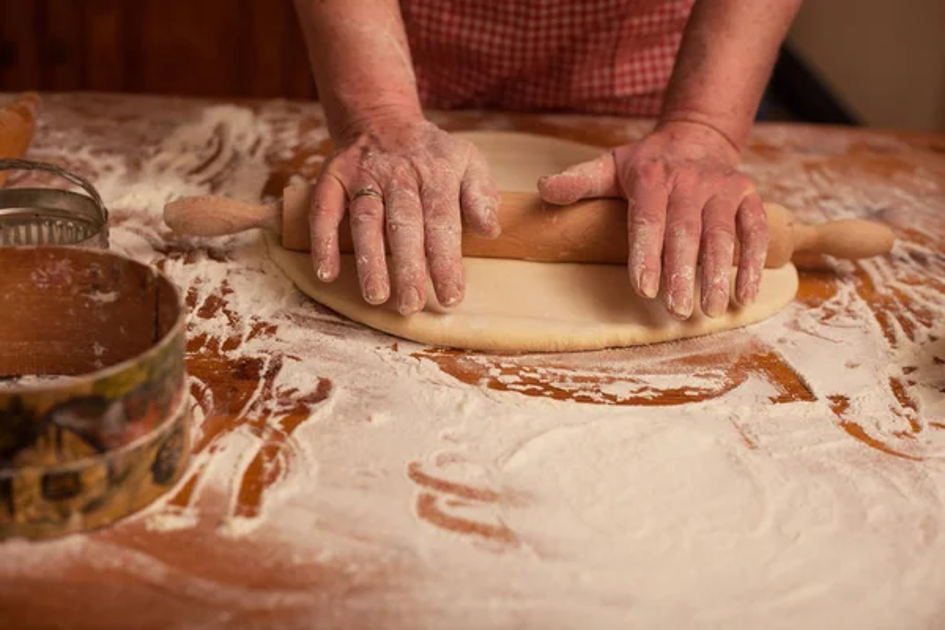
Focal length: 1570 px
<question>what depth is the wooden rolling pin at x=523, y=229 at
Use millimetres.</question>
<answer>926 millimetres.</answer>
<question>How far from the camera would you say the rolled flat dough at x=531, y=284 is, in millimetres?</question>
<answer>917 millimetres.</answer>
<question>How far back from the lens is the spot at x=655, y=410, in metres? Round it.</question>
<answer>0.82 metres.</answer>
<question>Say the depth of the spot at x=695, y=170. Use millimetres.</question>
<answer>935 millimetres.</answer>
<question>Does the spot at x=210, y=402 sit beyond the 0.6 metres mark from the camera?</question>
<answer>Yes.</answer>
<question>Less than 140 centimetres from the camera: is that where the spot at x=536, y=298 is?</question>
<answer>Yes.</answer>
